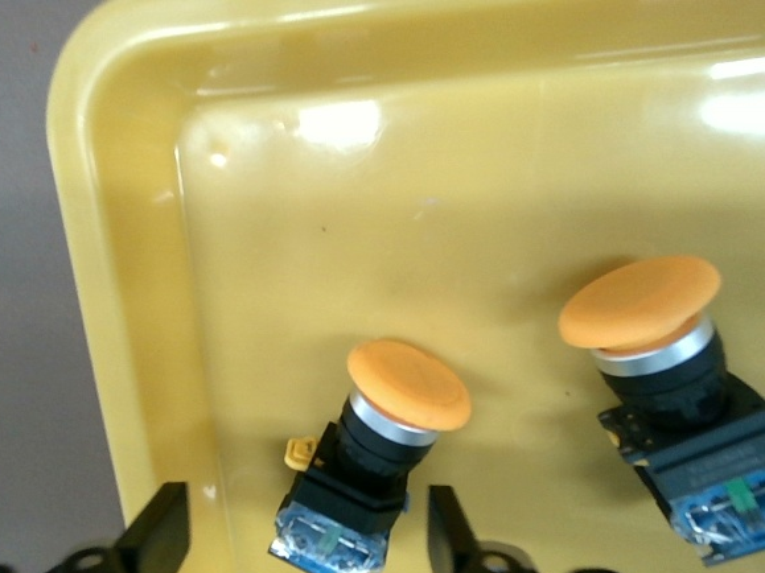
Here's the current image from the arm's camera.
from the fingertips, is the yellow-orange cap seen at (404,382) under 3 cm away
No.
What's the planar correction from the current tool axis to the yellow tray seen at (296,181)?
0.4 cm left / 10.3 cm up.
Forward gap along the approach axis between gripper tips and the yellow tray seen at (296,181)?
0.9 cm.
